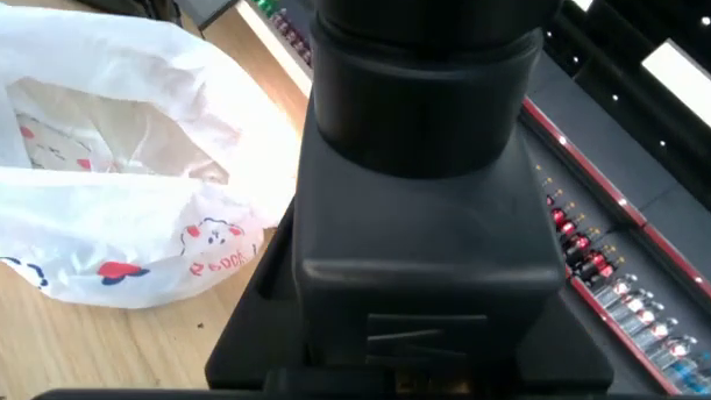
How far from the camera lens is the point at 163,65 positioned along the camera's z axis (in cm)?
41.7

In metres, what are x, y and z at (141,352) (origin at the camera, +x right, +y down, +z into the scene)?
(-0.147, 0.105, 0.258)

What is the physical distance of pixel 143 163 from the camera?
39.5 centimetres

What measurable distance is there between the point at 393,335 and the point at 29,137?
14.69 inches

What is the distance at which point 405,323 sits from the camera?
0.060 metres

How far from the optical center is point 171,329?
0.289 meters

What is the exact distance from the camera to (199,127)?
459 mm

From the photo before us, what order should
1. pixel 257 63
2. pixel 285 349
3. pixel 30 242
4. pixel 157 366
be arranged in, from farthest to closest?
pixel 257 63 → pixel 157 366 → pixel 30 242 → pixel 285 349

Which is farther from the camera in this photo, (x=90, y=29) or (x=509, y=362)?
(x=90, y=29)

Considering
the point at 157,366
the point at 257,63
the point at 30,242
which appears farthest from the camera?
the point at 257,63

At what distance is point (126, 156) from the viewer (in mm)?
382

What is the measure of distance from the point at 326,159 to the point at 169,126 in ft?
1.472

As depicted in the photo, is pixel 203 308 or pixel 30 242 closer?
pixel 30 242

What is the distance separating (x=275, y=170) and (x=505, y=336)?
0.364 metres

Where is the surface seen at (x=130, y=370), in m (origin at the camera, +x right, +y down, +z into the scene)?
(-0.146, 0.111, 0.244)

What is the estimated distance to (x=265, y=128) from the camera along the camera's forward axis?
1.401 feet

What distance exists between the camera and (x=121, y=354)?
0.247m

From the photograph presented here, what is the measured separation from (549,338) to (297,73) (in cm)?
51.5

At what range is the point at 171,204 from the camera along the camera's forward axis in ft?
0.810

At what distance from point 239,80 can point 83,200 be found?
257 mm

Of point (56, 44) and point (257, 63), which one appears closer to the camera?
point (56, 44)

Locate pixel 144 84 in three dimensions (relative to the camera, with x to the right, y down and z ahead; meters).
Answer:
(-0.231, -0.127, 0.414)

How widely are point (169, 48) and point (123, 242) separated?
0.263 m
